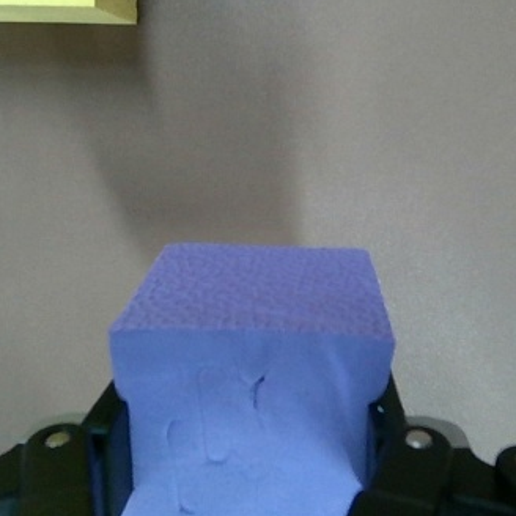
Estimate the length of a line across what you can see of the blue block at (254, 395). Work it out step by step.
Physical size ≈ 5.5 cm
Opposite edges: (121, 395), (378, 395)
Size in pixels = 378 - 121 = 257 px
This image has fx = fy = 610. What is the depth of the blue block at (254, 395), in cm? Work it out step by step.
Depth = focal length * physical size / size in pixels = 610 * 5.5 / 257 = 13.1 cm
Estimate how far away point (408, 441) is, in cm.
11.5
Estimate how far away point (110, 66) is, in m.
0.242
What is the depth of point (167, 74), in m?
0.243
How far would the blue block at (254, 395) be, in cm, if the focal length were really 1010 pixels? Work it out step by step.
Depth = focal length * physical size / size in pixels = 1010 * 5.5 / 257 = 21.6 cm
